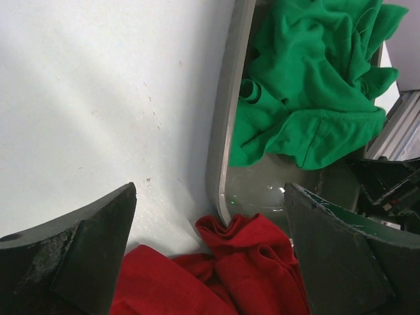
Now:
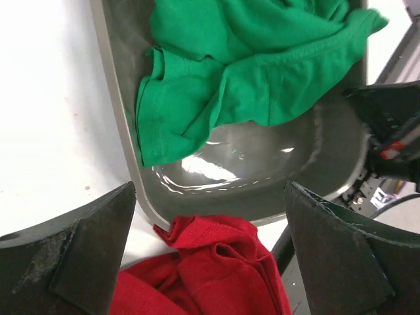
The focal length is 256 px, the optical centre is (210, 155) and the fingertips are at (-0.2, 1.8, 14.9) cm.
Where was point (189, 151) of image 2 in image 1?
[244, 163]
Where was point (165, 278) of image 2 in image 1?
[201, 274]
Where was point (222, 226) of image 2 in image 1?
[271, 229]
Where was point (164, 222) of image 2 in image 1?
[229, 217]
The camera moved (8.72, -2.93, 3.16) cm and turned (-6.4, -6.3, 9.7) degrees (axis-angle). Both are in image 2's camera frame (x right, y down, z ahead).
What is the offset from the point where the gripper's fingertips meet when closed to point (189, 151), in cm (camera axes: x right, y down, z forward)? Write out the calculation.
In image 1: (244, 163)
Lens distortion: small
With the camera's turn undone = (244, 163) rotated by (6.4, 6.3, -9.7) degrees = (272, 126)
Shift in x = 272 − 189 = 83 px
Pixels from centre = 272 − 210 = 62 px
Depth = (focal length × move right − pixels from centre × move ahead) / shift = (256 × 8.72 − 62 × 3.16) / 83 = (2232.32 − 195.92) / 83 = 2036.4 / 83 = 24.5 cm
Right of the camera = (x − centre x) × depth / focal length = (189 − 210) × 24.5 / 256 = -2.0 cm
Down from the camera = (y − centre y) × depth / focal length = (151 − 155) × 24.5 / 256 = -0.4 cm
Offset = (right, down, depth) − fingertips = (-2.0, -0.4, 24.5) − (-0.2, 1.8, 14.9) = (-1.8, -2.2, 9.6) cm
Would closing now pinch that exact spot? no
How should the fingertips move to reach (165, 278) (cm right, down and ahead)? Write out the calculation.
In image 1: (201, 274)
Lens distortion: small
With the camera's turn undone = (201, 274) rotated by (6.4, 6.3, -9.7) degrees = (246, 239)
Shift in x = 246 − 165 = 81 px
Pixels from centre = 246 − 210 = 36 px
Depth = (focal length × move right − pixels from centre × move ahead) / shift = (256 × 8.72 − 36 × 3.16) / 81 = (2232.32 − 113.76) / 81 = 2118.56 / 81 = 26.2 cm
Right of the camera = (x − centre x) × depth / focal length = (165 − 210) × 26.2 / 256 = -4.6 cm
Down from the camera = (y − centre y) × depth / focal length = (278 − 155) × 26.2 / 256 = 12.6 cm
Offset = (right, down, depth) − fingertips = (-4.6, 12.6, 26.2) − (-0.2, 1.8, 14.9) = (-4.4, 10.8, 11.3) cm
Would closing now pinch that exact spot? no
